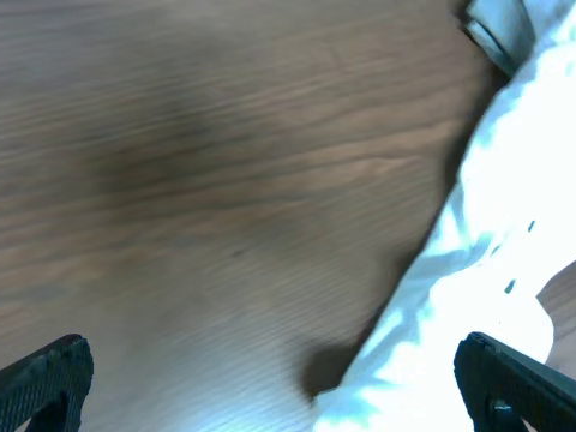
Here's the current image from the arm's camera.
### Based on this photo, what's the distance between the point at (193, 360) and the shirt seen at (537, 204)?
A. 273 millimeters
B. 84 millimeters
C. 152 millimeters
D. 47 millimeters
A.

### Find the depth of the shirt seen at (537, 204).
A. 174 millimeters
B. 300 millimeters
B.

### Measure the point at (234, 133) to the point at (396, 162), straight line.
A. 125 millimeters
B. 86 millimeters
A.

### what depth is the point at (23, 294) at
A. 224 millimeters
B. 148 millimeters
A.

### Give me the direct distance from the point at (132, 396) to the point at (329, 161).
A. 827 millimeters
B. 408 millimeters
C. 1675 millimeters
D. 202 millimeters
D.

